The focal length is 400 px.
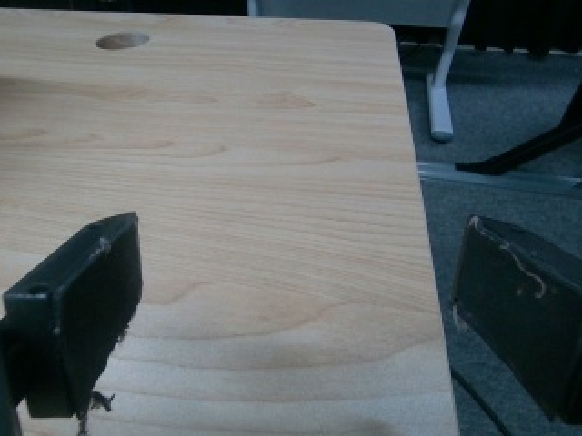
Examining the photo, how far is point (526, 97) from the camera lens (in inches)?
66.34

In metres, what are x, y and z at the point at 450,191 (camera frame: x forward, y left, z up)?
(1.209, -0.466, 0.078)

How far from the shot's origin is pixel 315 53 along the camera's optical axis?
0.341 m

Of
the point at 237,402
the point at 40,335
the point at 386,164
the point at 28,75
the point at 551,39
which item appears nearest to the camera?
the point at 40,335

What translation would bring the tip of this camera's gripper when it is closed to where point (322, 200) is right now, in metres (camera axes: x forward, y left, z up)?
(0.087, -0.016, 0.015)

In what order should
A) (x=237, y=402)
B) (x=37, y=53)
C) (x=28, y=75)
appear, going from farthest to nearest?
(x=37, y=53)
(x=28, y=75)
(x=237, y=402)

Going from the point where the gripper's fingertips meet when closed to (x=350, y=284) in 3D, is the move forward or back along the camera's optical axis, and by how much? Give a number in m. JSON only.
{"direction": "forward", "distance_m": 0.049}

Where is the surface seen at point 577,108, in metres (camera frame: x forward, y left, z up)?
(1.247, -0.849, 0.328)

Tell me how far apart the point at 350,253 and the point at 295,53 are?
0.752 ft

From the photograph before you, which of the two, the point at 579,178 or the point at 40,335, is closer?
the point at 40,335

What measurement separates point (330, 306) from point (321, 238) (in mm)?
36

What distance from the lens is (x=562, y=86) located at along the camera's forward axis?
176.9 centimetres

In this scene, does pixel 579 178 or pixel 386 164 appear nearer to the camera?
pixel 386 164

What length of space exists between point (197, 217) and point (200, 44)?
23.2 centimetres

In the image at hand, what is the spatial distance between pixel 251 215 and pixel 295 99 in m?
0.124

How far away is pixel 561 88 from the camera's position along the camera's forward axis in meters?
1.759

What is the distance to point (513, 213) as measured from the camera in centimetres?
114.4

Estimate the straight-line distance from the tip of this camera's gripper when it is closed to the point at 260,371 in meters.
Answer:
0.050

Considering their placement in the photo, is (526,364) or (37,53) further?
(37,53)

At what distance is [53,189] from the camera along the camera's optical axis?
0.642 ft

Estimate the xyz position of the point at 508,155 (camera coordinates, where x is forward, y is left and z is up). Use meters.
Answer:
(1.247, -0.652, 0.189)

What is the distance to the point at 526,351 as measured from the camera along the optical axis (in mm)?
78

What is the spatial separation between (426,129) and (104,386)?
1496 mm

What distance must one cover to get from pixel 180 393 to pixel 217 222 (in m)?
0.080

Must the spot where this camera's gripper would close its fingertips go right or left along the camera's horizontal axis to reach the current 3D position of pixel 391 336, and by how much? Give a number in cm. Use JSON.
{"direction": "right", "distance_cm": 3.7}

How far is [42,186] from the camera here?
0.646 feet

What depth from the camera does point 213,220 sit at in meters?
0.185
